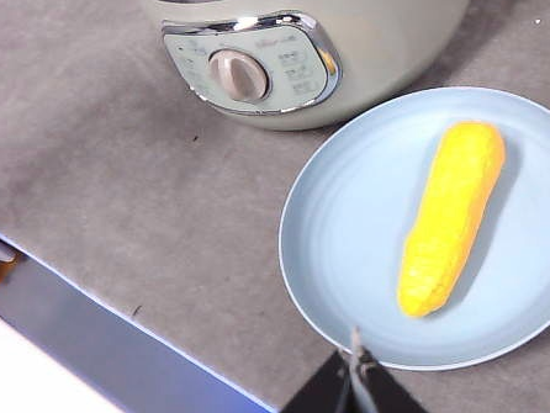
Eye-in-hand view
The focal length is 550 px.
Edge to edge, how wide is the corn?
35mm.
Measure longest side of the corn.
127mm.
How far away does the light-blue plate sit from the point where this was shot?
386mm.
Taking depth into account, what's the distance between the corn @ (x=470, y=154) and the light-blue plate @ (x=352, y=204)?
92mm.
